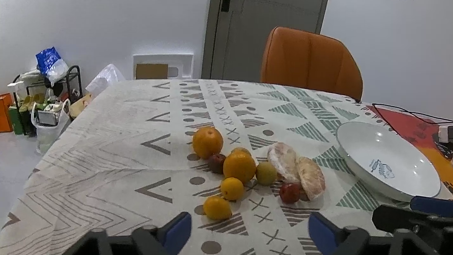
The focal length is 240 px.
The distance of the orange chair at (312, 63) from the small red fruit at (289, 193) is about 76.6 cm.
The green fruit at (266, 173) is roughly 2.6 cm across.
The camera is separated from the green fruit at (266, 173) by 27.6 cm.
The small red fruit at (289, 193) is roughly 2.3 cm across.
